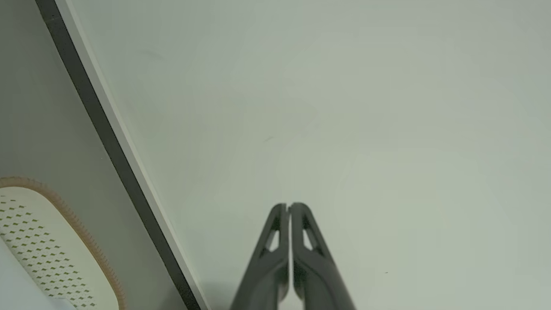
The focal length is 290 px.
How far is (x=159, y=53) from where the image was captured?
0.583m

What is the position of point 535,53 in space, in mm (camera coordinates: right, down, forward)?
(450, -176, 499)

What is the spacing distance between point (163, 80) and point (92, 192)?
10.90 inches

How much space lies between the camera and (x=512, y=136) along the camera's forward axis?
554 millimetres

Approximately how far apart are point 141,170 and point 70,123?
0.164m

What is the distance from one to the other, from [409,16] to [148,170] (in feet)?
2.013

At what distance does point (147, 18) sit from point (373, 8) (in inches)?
15.81

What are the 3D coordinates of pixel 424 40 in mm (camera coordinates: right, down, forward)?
(258, -198, 518)

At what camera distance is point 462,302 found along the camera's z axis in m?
0.718

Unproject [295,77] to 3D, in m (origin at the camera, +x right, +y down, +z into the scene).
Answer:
(0.039, -0.144, 0.567)

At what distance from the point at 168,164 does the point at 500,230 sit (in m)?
0.774

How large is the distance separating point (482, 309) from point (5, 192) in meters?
1.027

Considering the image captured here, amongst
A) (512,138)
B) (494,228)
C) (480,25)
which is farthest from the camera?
(494,228)

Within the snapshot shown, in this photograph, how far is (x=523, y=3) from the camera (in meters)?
0.477

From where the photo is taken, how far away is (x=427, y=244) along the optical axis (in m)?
0.668

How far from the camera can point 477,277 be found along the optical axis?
683mm

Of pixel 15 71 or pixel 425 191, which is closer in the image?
pixel 15 71

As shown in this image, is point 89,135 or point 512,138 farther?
point 89,135

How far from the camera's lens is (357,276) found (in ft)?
2.395

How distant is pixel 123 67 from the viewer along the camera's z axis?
60.2 centimetres

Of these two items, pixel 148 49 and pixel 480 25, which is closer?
pixel 480 25

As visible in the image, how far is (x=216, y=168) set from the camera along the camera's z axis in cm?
66.3

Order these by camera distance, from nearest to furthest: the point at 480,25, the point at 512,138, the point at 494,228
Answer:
the point at 480,25, the point at 512,138, the point at 494,228
